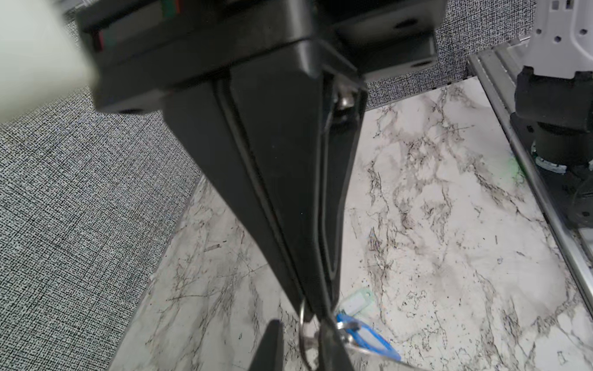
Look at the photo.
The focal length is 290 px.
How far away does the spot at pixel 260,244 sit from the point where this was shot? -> It's about 91mm away.
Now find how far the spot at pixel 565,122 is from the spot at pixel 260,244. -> They're about 379mm apart.
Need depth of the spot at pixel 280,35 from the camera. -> Around 61mm.
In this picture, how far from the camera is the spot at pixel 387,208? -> The depth is 475mm.
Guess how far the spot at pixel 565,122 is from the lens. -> It's roughly 310mm from the lens.
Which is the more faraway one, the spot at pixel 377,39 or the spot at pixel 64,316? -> The farther one is the spot at pixel 64,316.
